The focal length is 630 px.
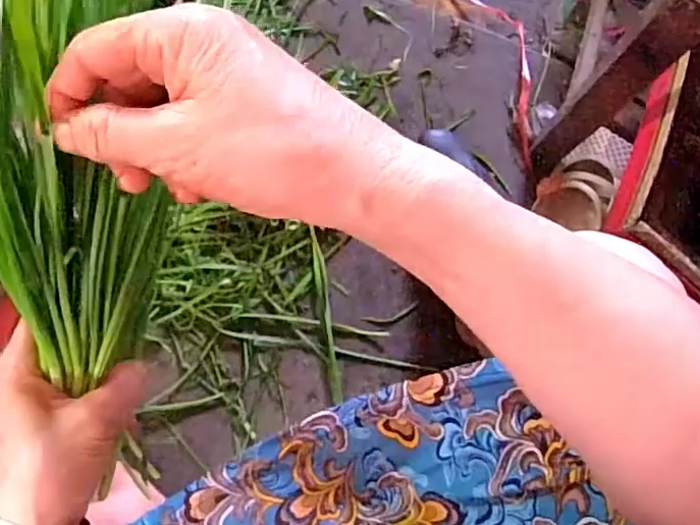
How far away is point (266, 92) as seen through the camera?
0.20m

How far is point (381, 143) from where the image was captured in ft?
0.66

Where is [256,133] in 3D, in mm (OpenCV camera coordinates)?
(-28, -41, 194)

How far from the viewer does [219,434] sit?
734 mm

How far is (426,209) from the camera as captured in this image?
0.666 feet

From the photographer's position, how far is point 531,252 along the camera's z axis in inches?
8.20

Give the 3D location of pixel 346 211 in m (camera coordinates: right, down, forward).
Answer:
(-0.001, -0.016, 0.204)

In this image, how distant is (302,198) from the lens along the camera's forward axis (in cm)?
20.1

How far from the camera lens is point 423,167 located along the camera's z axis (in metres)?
0.20

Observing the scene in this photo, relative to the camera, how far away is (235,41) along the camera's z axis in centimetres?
20.0

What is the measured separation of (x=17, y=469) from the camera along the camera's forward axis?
0.26 m
